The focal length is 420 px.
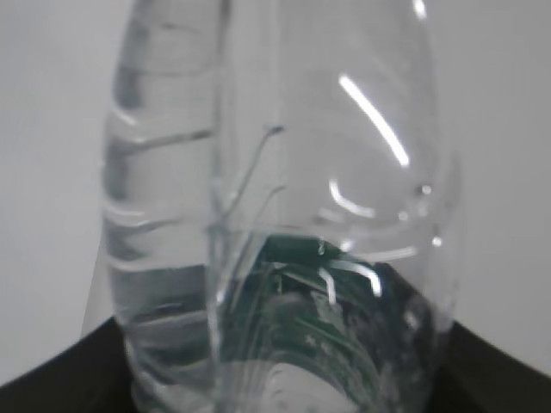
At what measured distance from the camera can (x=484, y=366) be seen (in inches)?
2.77

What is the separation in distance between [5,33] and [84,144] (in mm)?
136

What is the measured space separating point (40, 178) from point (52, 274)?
0.303 feet

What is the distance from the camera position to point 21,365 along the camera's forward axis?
14.00 inches

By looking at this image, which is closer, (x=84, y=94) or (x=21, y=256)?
(x=21, y=256)

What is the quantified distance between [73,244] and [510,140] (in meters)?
0.404

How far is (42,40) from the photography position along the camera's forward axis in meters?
0.354

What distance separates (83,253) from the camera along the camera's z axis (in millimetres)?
444

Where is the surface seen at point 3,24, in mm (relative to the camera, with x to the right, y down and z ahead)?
(-199, -121, 309)

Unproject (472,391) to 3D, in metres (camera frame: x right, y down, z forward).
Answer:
(0.029, 0.030, 0.063)

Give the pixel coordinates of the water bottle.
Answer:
(284,259)

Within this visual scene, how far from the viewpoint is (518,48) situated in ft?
1.069

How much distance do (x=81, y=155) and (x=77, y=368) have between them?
39.5 centimetres

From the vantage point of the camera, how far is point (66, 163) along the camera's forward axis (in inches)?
15.77

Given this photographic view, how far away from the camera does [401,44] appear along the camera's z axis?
1.132ft

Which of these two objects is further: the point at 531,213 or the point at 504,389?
the point at 531,213

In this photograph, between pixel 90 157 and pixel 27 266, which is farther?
pixel 90 157

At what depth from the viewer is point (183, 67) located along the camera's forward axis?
13.89 inches
